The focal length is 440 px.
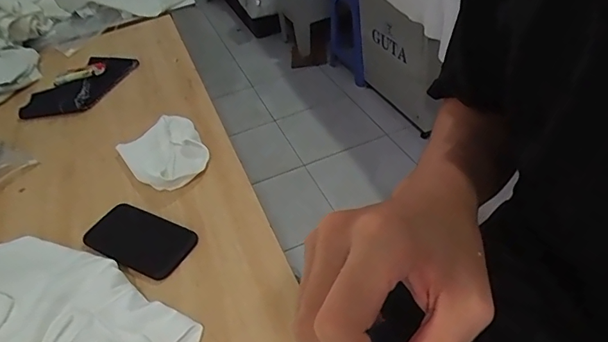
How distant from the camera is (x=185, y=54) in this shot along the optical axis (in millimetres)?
1017

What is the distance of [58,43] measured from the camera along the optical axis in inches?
45.62

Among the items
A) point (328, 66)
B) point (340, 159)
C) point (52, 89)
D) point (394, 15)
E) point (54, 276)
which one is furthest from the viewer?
point (328, 66)

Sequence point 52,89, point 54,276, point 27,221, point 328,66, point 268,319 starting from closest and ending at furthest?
point 268,319, point 54,276, point 27,221, point 52,89, point 328,66

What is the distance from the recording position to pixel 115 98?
38.14 inches

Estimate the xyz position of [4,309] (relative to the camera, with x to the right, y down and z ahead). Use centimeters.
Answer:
(-34.9, 16.2, 51.7)

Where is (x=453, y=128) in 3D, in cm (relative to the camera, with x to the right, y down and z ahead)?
(13.3, -3.8, 39.4)

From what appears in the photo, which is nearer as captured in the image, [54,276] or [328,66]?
[54,276]

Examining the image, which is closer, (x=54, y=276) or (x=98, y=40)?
(x=54, y=276)

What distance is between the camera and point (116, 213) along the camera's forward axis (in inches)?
24.58

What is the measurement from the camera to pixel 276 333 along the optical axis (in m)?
0.46

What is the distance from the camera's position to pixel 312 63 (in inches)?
103.97

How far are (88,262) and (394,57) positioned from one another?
165.3 centimetres

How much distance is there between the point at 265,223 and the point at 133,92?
23.52 inches

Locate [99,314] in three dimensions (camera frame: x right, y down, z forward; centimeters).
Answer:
(-22.3, 15.7, 48.3)

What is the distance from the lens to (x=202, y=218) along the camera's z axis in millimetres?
610

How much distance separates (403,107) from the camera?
188.0cm

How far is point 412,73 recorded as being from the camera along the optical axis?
1.84 meters

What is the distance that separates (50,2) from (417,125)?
4.441 ft

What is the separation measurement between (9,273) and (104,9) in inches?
38.16

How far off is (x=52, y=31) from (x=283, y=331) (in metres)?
1.09

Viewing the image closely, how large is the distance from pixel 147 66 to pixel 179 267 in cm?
63.8

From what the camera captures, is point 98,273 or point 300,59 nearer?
point 98,273
